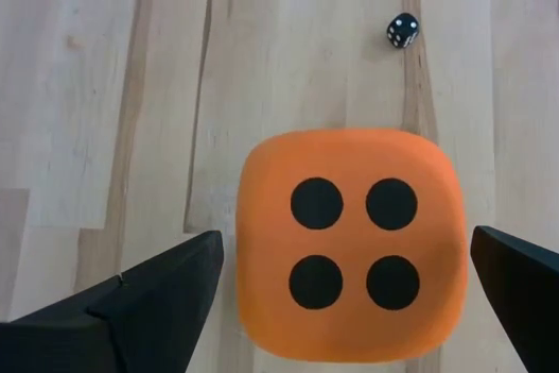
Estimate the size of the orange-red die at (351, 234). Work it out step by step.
Actual span ≈ 7.6 cm
Endpoints: (351, 130), (351, 361)
Span in pixels = 361 - 130 = 231 px
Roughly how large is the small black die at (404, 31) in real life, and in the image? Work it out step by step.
Actual span ≈ 1.6 cm
Endpoints: (393, 20), (413, 40)
Span in pixels = √((413 - 393)² + (40 - 20)²) = 28 px
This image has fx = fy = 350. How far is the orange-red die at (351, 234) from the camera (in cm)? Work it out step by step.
Distance = focal length · actual span / span in pixels = 350 · 7.6 / 231 = 11.5 cm
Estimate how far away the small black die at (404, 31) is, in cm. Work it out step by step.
Distance = focal length · actual span / span in pixels = 350 · 1.6 / 28 = 20.0 cm
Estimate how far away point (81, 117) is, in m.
0.197
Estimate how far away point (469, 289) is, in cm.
19.0
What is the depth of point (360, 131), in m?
0.120
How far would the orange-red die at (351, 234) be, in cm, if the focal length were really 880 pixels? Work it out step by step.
Distance = focal length · actual span / span in pixels = 880 · 7.6 / 231 = 29.0 cm
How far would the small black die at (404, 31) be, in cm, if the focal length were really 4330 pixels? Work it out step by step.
Distance = focal length · actual span / span in pixels = 4330 · 1.6 / 28 = 247.4 cm
